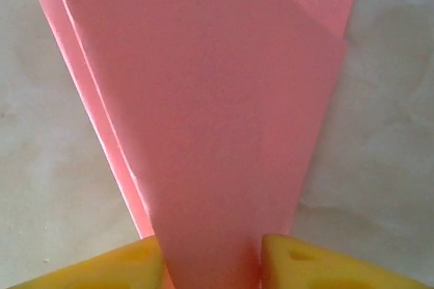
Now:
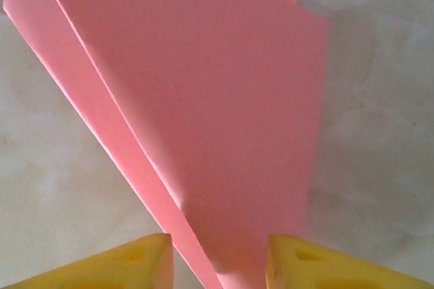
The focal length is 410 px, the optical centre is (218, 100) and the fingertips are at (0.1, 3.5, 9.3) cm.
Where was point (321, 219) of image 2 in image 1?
[348, 244]
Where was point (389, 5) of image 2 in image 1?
out of view
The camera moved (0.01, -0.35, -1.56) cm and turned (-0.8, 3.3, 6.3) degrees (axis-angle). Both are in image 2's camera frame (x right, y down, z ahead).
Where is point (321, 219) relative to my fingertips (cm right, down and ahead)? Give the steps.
In image 1: (348, 244)
Lens distortion: small
With the camera's turn undone = (348, 244) rotated by (0.8, -3.3, -6.3) degrees = (336, 222)
Parallax in x = 336 - 321 = 15 px
Pixels from centre = 336 - 218 = 118 px
Depth = (focal length * move right - pixels from centre * move ahead) / parallax = (410 * 0.01 - 118 * (-1.56)) / 15 = (4.1 - (-184.08)) / 15 = 188.18 / 15 = 12.5 cm
Right of the camera = (x - centre x) * depth / focal length = (321 - 218) * 12.5 / 410 = 3.1 cm
Down from the camera = (y - centre y) * depth / focal length = (219 - 100) * 12.5 / 410 = 3.6 cm
Offset = (right, down, depth) - fingertips = (3.1, 3.6, 12.5) - (0.1, 3.5, 9.3) = (3.0, 0.1, 3.2) cm
Between the fingers? no
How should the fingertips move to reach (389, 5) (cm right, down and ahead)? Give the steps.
In image 1: out of view, so can't triangulate
Estimated depth: about 13.6 cm
Right of the camera = (x - centre x) * depth / focal length = (389 - 218) * 13.6 / 410 = 5.7 cm
Down from the camera = (y - centre y) * depth / focal length = (5 - 100) * 13.6 / 410 = -3.2 cm
Offset = (right, down, depth) - fingertips = (5.7, -3.2, 13.6) - (0.1, 3.5, 9.3) = (5.6, -6.7, 4.3) cm
Between the fingers? no
